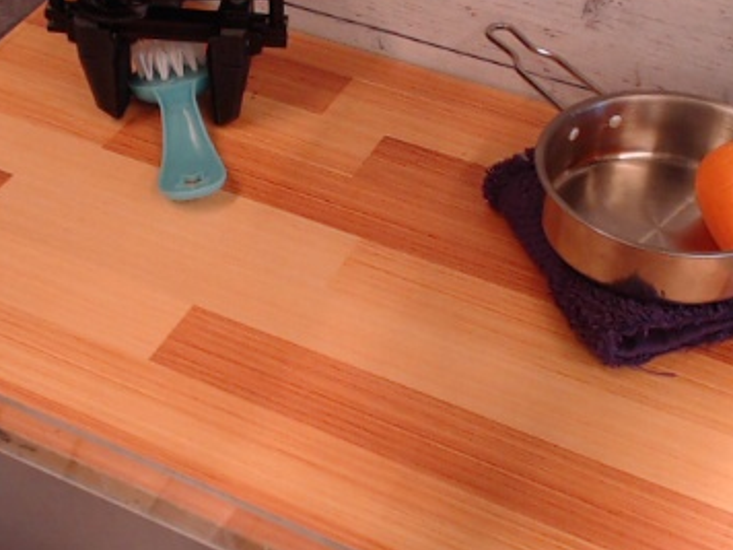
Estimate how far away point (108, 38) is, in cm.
51.7
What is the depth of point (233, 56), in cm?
51.5
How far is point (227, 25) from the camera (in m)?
0.511
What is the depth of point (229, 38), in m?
0.509
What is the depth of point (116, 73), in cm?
54.2
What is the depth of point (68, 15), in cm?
51.8
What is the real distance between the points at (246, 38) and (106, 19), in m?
0.058
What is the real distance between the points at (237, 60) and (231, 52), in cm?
0.5
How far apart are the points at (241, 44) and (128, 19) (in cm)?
4.9
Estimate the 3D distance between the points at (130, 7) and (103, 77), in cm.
3.1
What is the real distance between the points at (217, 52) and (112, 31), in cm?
4.5
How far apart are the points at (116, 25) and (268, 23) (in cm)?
6.4
